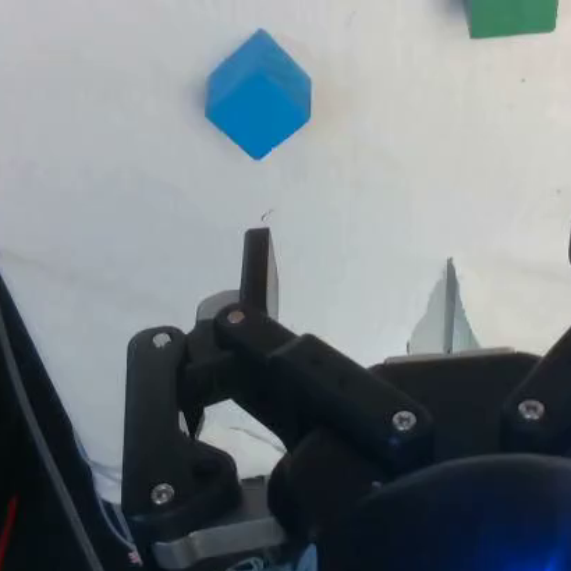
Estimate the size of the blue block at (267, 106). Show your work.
True size ≈ 6.9 cm
Endpoints: (224, 61), (293, 133)
Size in pixels = √((293 - 224)² + (133 - 61)²) = 100 px
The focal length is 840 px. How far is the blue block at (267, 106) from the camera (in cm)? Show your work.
Depth = focal length · true size / size in pixels = 840 · 6.9 / 100 = 58.0 cm
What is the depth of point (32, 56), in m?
0.577
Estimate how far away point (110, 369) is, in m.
0.812
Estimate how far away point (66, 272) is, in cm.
72.1
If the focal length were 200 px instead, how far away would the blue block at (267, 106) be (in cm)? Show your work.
Depth = focal length · true size / size in pixels = 200 · 6.9 / 100 = 13.8 cm
